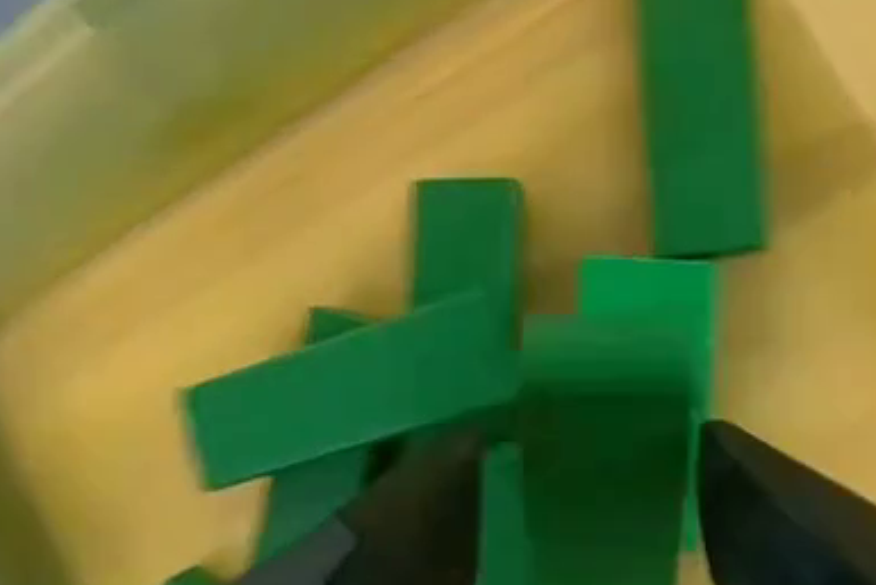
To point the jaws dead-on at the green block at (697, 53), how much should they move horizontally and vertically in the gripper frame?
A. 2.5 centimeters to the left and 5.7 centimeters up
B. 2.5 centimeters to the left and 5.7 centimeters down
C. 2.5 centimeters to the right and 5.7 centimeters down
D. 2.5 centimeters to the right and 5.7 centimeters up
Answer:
D
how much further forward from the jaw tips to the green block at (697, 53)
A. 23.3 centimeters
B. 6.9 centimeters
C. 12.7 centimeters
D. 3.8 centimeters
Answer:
B
